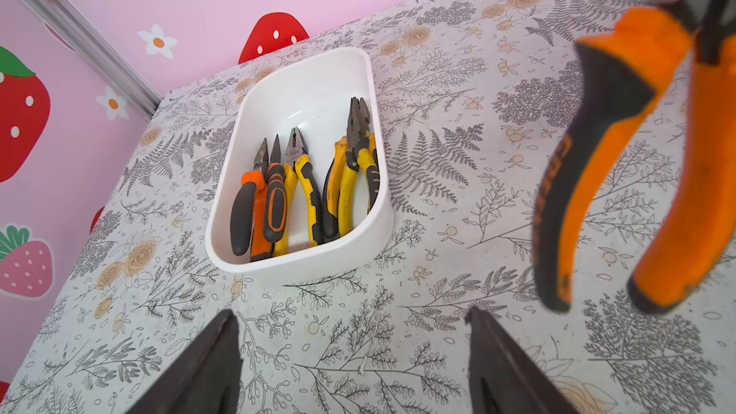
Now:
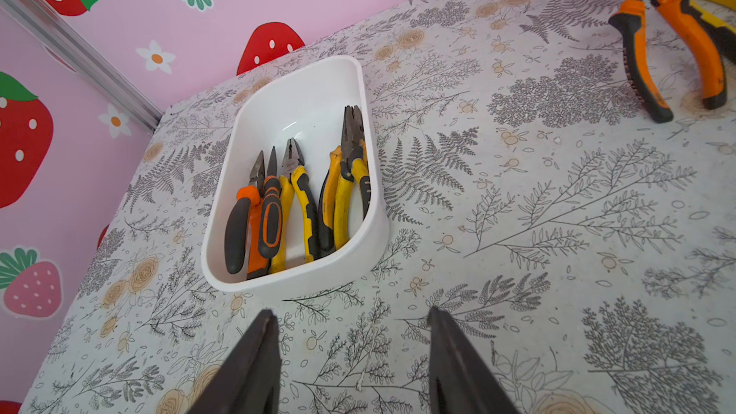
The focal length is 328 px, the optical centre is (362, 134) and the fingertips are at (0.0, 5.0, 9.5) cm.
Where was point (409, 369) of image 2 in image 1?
[412, 354]
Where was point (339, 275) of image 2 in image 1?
[342, 262]
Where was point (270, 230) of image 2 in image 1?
[275, 215]
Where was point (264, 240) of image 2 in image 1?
[269, 224]
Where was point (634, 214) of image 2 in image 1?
[635, 212]
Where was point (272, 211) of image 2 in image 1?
[277, 196]
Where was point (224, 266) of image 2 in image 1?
[229, 248]
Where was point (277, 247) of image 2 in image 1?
[282, 232]
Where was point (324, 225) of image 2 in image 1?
[328, 212]
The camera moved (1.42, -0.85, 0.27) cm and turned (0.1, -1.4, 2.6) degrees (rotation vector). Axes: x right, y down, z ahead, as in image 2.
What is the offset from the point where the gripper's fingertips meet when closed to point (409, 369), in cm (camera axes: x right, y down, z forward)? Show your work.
Same point in image 1: (412, 354)
Lens distortion: small
Without the rotation = (412, 354) rotated by (-0.1, 1.4, -2.6) degrees = (430, 353)
Parallax in x = 430 - 409 = 21 px
Pixels from centre = 430 - 362 = 68 px
Depth = (focal length · move right - pixels from centre · move ahead) / parallax = (328 · 1.42 - 68 · 0.27) / 21 = (465.76 - 18.36) / 21 = 447.4 / 21 = 21.3 cm
Right of the camera ≈ 3.1 cm
Down from the camera ≈ 14.2 cm
Offset = (right, down, depth) - fingertips = (3.1, 14.2, 21.3) - (0.0, 5.0, 9.5) = (3.1, 9.2, 11.8) cm
Between the fingers? no
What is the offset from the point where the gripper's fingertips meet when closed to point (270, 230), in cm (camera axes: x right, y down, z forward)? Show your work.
Same point in image 1: (275, 215)
Lens distortion: small
Without the rotation = (275, 215) rotated by (-0.1, 1.4, -2.6) degrees = (287, 219)
Parallax in x = 287 - 270 = 17 px
Pixels from centre = 287 - 362 = -75 px
Depth = (focal length · move right - pixels from centre · move ahead) / parallax = (328 · 1.42 - (-75) · 0.27) / 17 = (465.76 - (-20.25)) / 17 = 486.01 / 17 = 28.6 cm
Right of the camera ≈ -8.0 cm
Down from the camera ≈ 7.8 cm
Offset = (right, down, depth) - fingertips = (-8.0, 7.8, 28.6) - (0.0, 5.0, 9.5) = (-8.0, 2.8, 19.1) cm
Between the fingers? no
